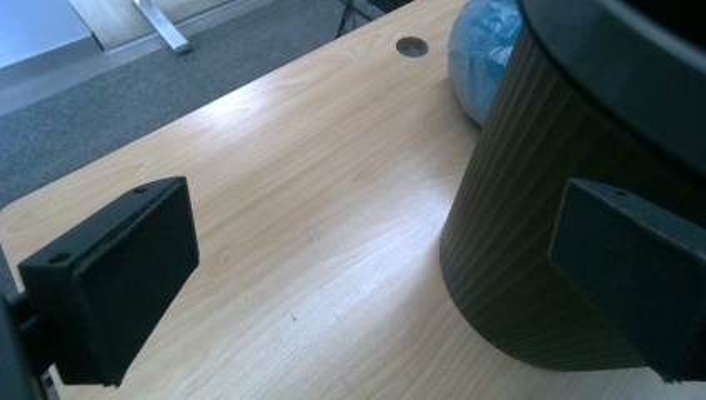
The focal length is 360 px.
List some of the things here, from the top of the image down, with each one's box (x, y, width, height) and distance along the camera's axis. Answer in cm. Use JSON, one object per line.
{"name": "blue plastic bag", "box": [448, 0, 75, 125], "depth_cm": 35.0}
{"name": "black trash bin", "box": [441, 0, 265, 370], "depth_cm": 10.8}
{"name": "metal furniture leg", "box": [133, 0, 58, 53], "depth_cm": 149.2}

